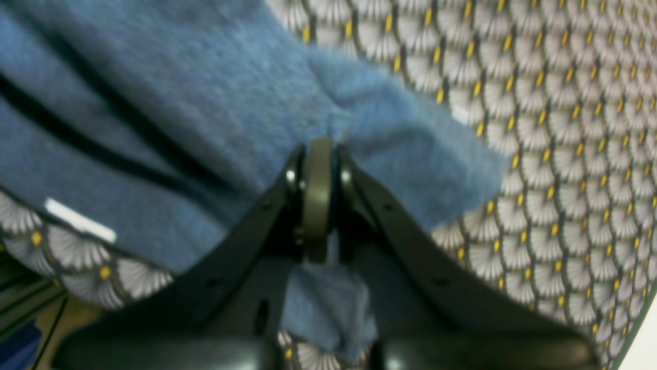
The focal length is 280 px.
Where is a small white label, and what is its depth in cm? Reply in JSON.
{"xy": [79, 221], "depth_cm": 14.9}
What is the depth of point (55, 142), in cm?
14.5
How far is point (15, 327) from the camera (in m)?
0.265
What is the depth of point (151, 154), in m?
0.147
